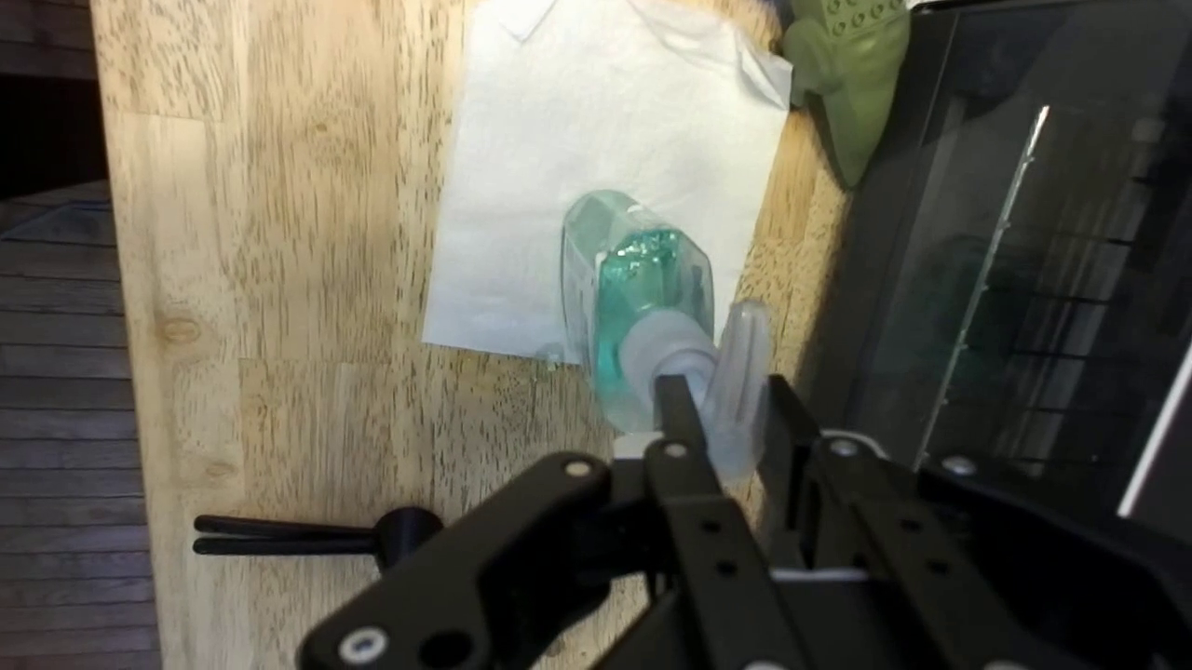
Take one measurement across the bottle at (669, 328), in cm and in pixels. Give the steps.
Actual size ≈ 5.2 cm
Edge pixels: (599, 405), (712, 282)
Size in pixels = sqrt((712 - 599)^2 + (405 - 282)^2) = 167 px
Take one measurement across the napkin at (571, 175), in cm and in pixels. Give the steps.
Actual size ≈ 14.2 cm
Edge pixels: (452, 157), (760, 204)
Size in pixels = sqrt((760 - 452)^2 + (204 - 157)^2) = 312 px
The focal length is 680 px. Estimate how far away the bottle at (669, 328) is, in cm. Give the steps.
Distance from the camera = focal length * actual size / size in pixels = 680 * 5.2 / 167 = 21.2 cm
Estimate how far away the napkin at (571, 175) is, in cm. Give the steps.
Distance from the camera = focal length * actual size / size in pixels = 680 * 14.2 / 312 = 30.9 cm
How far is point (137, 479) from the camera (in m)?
1.231
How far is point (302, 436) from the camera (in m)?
0.317
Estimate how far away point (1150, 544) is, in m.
0.099
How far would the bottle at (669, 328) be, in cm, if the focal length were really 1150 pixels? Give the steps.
Distance from the camera = focal length * actual size / size in pixels = 1150 * 5.2 / 167 = 35.8 cm
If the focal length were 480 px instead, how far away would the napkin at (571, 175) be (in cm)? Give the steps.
Distance from the camera = focal length * actual size / size in pixels = 480 * 14.2 / 312 = 21.8 cm
